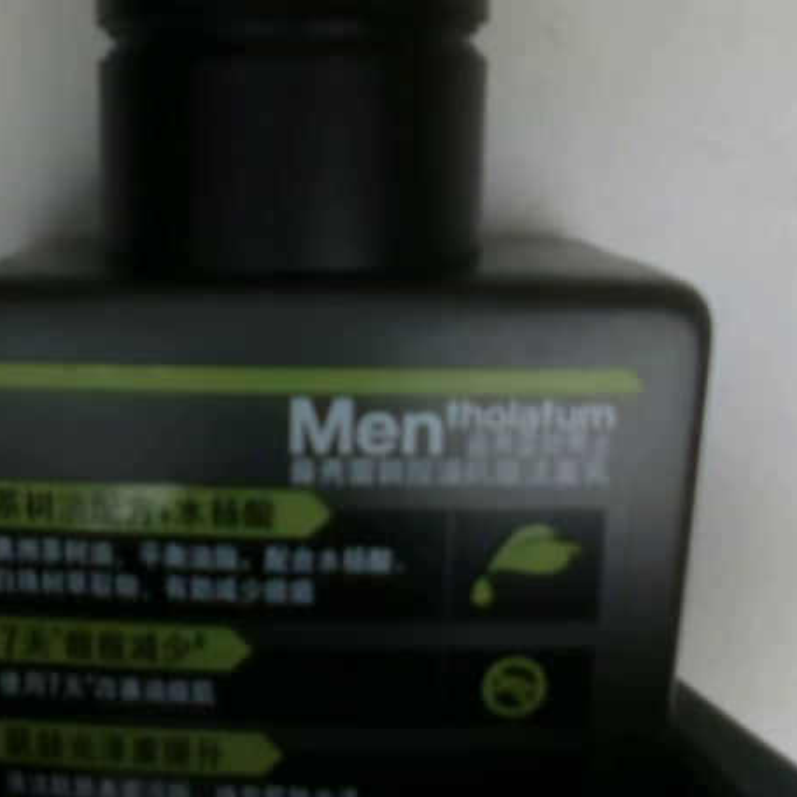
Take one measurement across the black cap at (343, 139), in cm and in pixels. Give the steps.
Physical size ~ 2.9 cm
Edges: (100, 139), (482, 139)
Size in pixels = 482 - 100 = 382 px
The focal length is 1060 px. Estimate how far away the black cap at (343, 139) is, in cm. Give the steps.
Depth = focal length * physical size / size in pixels = 1060 * 2.9 / 382 = 8.0 cm
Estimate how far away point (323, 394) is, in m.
0.07
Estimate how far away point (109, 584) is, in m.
0.07
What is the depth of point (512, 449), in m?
0.07
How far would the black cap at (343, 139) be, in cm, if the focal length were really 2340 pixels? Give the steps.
Depth = focal length * physical size / size in pixels = 2340 * 2.9 / 382 = 17.8 cm
